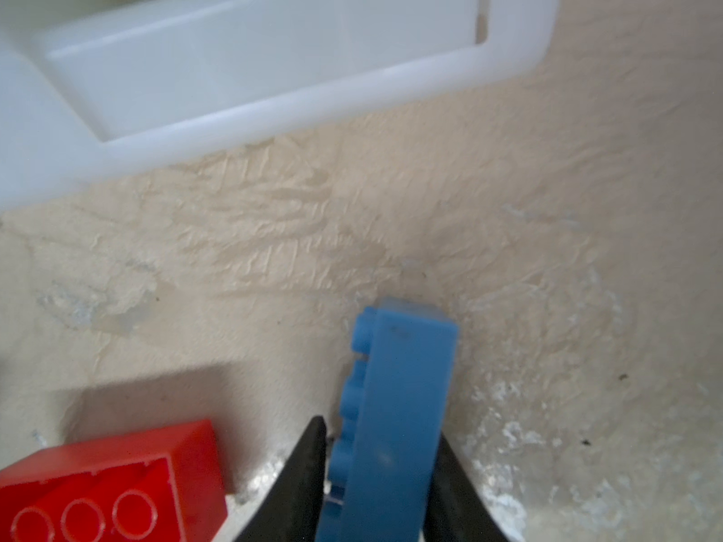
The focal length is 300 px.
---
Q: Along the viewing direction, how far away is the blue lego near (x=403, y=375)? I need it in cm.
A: around 7.2 cm
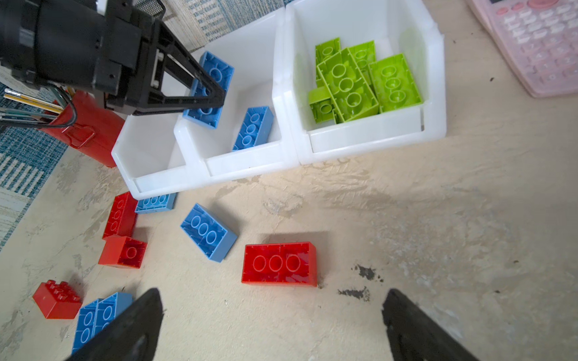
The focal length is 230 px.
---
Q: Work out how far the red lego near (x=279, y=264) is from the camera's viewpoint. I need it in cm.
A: around 19.8 cm
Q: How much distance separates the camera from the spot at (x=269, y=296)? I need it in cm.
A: around 20.9 cm
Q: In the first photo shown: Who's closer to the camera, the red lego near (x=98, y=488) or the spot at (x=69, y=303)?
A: the red lego near (x=98, y=488)
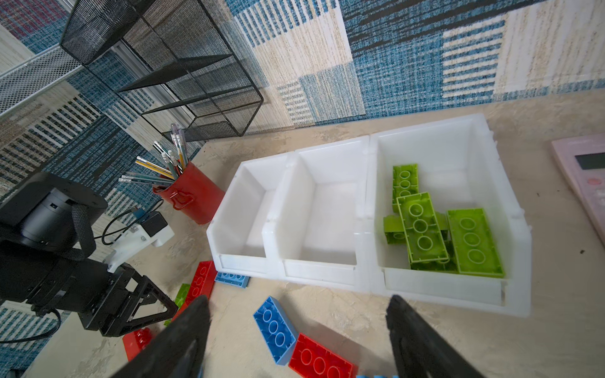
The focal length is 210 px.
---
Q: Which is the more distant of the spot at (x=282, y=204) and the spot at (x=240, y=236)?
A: the spot at (x=240, y=236)
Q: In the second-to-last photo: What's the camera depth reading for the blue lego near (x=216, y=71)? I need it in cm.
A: around 22.4 cm
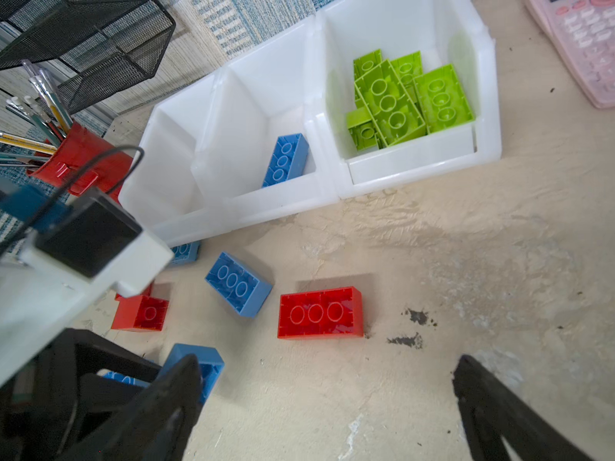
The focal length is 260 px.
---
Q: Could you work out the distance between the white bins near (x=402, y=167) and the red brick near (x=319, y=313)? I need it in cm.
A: around 12.2 cm
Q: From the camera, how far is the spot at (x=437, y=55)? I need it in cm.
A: around 26.0 cm
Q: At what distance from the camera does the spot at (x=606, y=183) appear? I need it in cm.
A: around 15.4 cm
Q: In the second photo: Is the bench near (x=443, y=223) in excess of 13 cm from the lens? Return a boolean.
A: true
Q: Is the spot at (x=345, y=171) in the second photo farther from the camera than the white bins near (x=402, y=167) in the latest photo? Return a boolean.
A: true
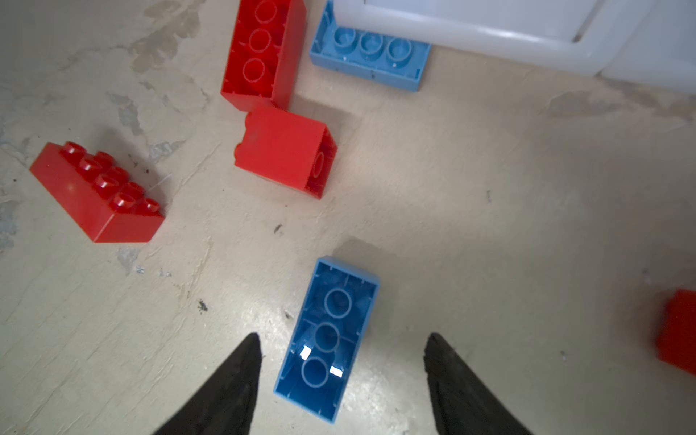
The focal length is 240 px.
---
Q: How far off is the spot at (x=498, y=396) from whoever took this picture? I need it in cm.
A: around 12.2 cm
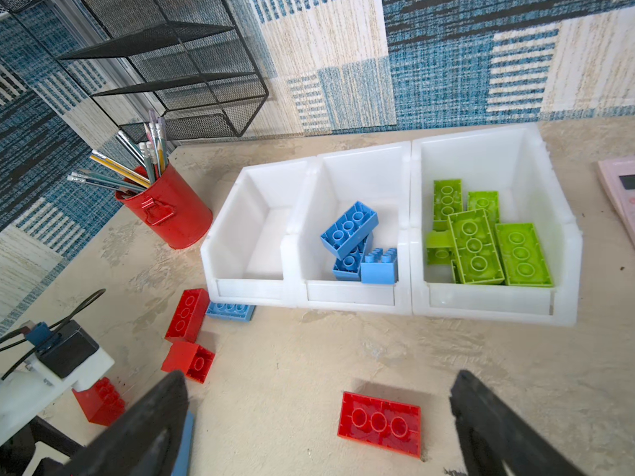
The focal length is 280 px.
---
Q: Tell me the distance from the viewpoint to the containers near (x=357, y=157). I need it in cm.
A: around 35.2 cm
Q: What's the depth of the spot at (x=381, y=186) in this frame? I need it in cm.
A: around 37.8 cm
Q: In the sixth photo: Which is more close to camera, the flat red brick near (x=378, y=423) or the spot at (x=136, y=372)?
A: the flat red brick near (x=378, y=423)
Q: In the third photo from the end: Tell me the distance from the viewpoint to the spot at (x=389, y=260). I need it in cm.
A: around 20.7 cm
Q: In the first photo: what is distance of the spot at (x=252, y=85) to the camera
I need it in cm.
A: around 6.8 cm
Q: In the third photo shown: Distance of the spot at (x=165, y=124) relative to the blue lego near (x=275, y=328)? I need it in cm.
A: around 74.5 cm
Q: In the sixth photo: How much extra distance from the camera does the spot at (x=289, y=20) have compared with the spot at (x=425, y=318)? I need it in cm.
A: around 16.9 cm
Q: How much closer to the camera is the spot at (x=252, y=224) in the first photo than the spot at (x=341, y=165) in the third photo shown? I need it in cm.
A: 22.9 cm
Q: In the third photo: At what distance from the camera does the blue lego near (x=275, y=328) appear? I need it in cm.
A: around 26.3 cm
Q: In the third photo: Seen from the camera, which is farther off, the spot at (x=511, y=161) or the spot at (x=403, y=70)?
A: the spot at (x=403, y=70)
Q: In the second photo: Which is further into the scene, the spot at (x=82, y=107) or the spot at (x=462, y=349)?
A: the spot at (x=82, y=107)
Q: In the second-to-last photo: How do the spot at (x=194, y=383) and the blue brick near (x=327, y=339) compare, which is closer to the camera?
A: the blue brick near (x=327, y=339)
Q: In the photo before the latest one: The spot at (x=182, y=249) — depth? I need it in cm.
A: around 15.6 cm
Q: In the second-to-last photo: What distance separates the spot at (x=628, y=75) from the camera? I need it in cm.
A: around 9.9 cm
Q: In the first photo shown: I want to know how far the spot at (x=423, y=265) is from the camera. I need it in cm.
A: around 10.1 cm
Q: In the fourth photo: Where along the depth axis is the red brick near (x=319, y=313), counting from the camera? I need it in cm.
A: around 20.0 cm
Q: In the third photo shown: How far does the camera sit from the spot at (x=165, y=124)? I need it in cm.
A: around 74.2 cm
